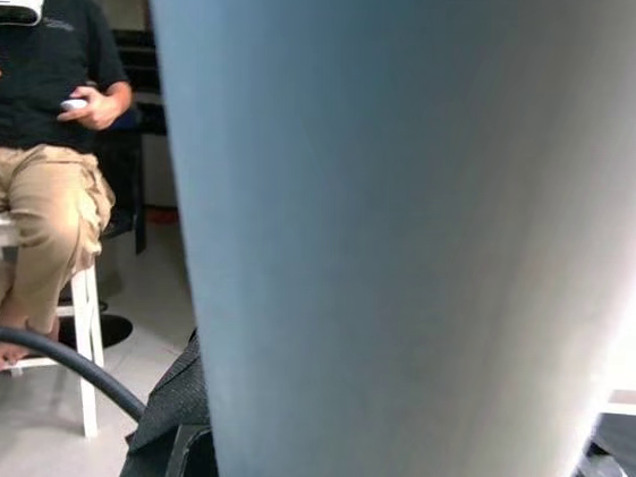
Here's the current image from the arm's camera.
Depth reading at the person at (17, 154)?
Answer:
approx. 1.055 metres
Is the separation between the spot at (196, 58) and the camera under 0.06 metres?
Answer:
yes
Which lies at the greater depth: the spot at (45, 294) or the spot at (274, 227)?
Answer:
the spot at (45, 294)
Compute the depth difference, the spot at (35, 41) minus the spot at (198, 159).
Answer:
approx. 1.031 metres
